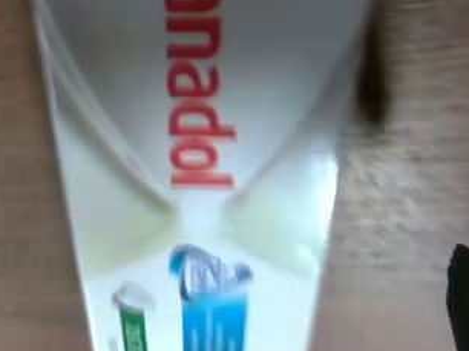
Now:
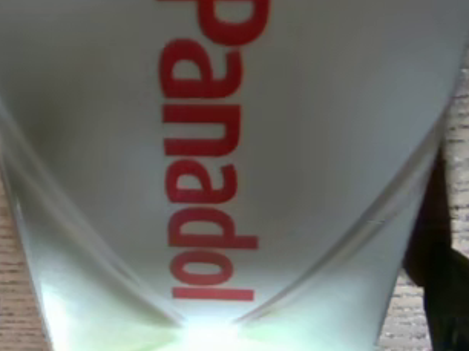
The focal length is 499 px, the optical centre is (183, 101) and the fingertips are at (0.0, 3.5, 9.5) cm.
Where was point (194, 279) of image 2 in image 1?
[187, 167]
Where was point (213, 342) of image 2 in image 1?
[202, 226]
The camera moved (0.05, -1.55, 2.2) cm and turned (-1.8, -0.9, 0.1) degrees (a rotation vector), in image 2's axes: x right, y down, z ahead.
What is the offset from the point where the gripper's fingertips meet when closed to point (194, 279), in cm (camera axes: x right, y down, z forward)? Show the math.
In image 1: (187, 167)
Lens distortion: small
Without the rotation = (187, 167) rotated by (1.8, 0.9, -0.1) degrees = (195, 151)
Disparity in y = 151 - 279 = -128 px
Pixels from centre = 151 - 101 = 50 px
Depth = (focal length × move down - pixels from centre × move ahead) / disparity = (499 × (-1.55) - 50 × 2.2) / (-128) = (-773.45 - 110) / (-128) = -883.45 / (-128) = 6.9 cm
Right of the camera = (x - centre x) × depth / focal length = (194 - 183) × 6.9 / 499 = 0.2 cm
Down from the camera = (y - centre y) × depth / focal length = (279 - 101) × 6.9 / 499 = 2.5 cm
From the fingertips = (right, down, depth) - fingertips = (0.2, 2.5, 6.9) - (0.0, 3.5, 9.5) = (0.2, -1.0, -2.6) cm
Is that point where the fingertips would close? no
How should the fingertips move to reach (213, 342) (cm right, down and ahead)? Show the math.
In image 1: (202, 226)
Lens distortion: small
Without the rotation = (202, 226) rotated by (1.8, 0.9, -0.1) degrees = (210, 210)
Disparity in y = 210 - 342 = -132 px
Pixels from centre = 210 - 101 = 109 px
Depth = (focal length × move down - pixels from centre × move ahead) / disparity = (499 × (-1.55) - 109 × 2.2) / (-132) = (-773.45 - 239.8) / (-132) = -1013.25 / (-132) = 7.7 cm
Right of the camera = (x - centre x) × depth / focal length = (213 - 183) × 7.7 / 499 = 0.5 cm
Down from the camera = (y - centre y) × depth / focal length = (342 - 101) × 7.7 / 499 = 3.7 cm
From the fingertips = (right, down, depth) - fingertips = (0.5, 3.7, 7.7) - (0.0, 3.5, 9.5) = (0.5, 0.2, -1.8) cm
Is that point where the fingertips would close? yes
